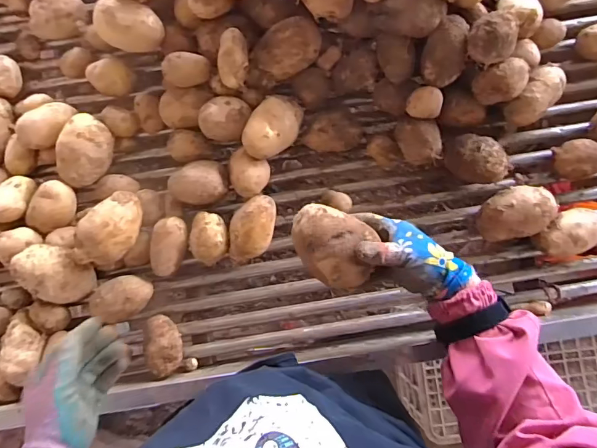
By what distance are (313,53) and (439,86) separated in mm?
180

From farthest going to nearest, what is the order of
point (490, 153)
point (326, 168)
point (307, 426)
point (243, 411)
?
point (326, 168)
point (490, 153)
point (243, 411)
point (307, 426)

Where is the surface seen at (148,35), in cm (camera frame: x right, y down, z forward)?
(-20.5, -25.9, 60.6)

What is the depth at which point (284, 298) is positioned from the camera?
1468mm

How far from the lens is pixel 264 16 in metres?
0.610

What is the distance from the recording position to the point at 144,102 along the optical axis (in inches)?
25.31

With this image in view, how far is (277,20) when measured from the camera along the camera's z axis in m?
0.611

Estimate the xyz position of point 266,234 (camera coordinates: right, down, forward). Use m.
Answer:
(-0.043, 0.014, 0.600)

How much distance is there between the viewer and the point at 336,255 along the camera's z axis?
0.466 m

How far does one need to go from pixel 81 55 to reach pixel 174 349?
452 millimetres

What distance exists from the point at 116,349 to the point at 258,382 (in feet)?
0.655

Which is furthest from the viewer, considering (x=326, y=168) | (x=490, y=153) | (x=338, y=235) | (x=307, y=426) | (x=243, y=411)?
(x=326, y=168)

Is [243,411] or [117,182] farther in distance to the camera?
[117,182]

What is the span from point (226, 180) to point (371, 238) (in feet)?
0.808

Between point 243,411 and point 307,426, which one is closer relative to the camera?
point 307,426

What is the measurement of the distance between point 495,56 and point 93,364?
627 millimetres

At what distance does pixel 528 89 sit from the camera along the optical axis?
60.1 centimetres

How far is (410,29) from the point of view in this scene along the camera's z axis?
1.873ft

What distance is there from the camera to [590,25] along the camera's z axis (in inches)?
25.82

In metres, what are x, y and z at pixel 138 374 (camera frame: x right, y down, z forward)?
(-0.221, 0.210, 0.613)

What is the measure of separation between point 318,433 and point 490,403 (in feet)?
0.647

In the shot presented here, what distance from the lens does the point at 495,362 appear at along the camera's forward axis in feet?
1.401
